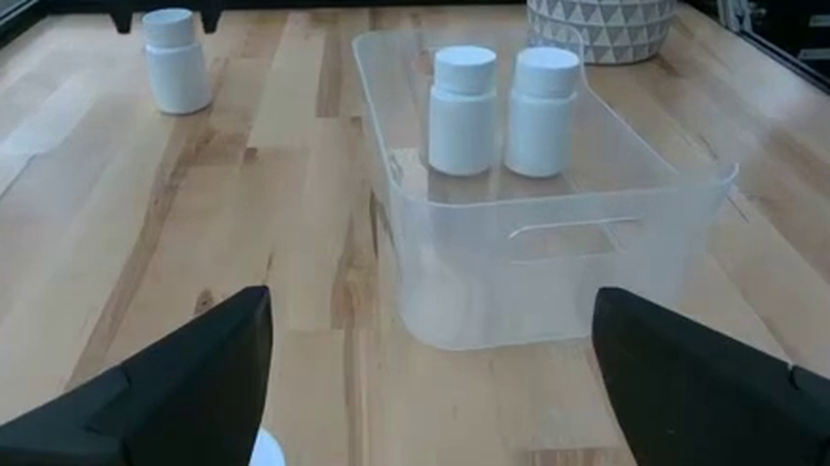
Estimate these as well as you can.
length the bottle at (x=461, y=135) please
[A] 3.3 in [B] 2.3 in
[A] 3.3 in
